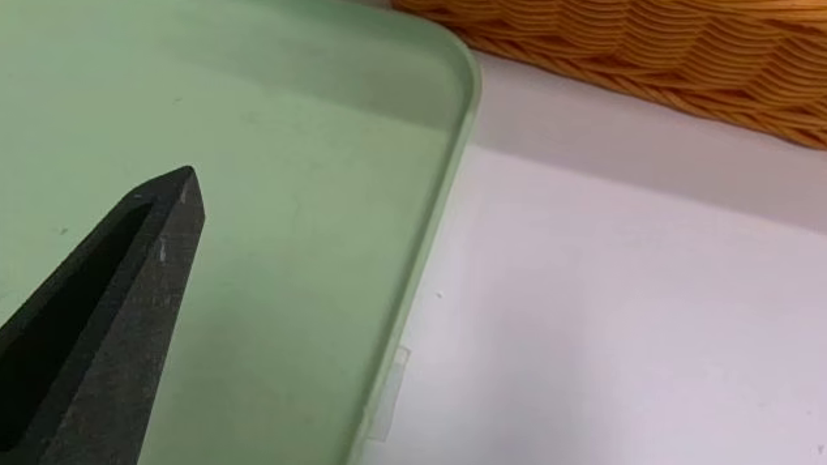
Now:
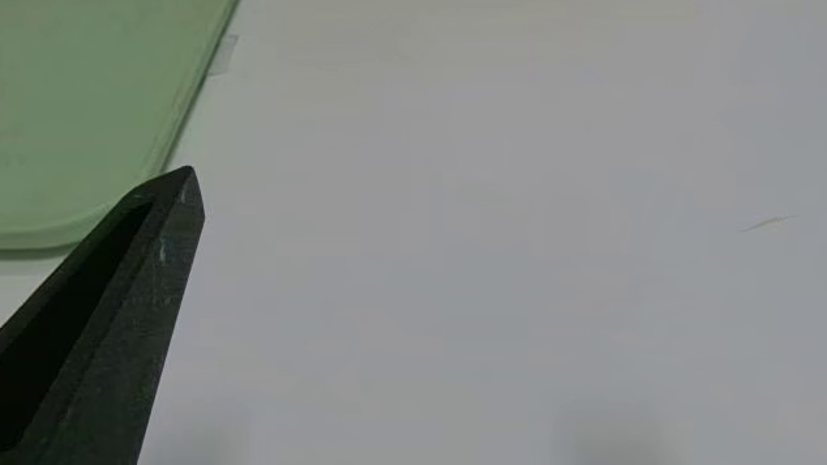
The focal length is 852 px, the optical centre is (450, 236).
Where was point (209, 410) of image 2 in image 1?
out of view
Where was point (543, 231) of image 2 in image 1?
out of view
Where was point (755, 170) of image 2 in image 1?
out of view
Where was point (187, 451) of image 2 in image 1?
out of view
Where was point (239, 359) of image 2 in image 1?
out of view
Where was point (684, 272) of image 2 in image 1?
out of view
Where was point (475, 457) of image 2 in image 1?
out of view
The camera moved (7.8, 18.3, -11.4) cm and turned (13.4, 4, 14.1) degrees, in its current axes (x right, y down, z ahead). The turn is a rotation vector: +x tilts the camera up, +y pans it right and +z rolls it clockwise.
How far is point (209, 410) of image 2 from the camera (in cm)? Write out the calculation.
Match in image 1: out of view, so can't triangulate
Estimated depth ≈ 21.0 cm
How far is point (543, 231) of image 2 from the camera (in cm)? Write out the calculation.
Match in image 1: out of view, so can't triangulate
Estimated depth ≈ 25.9 cm
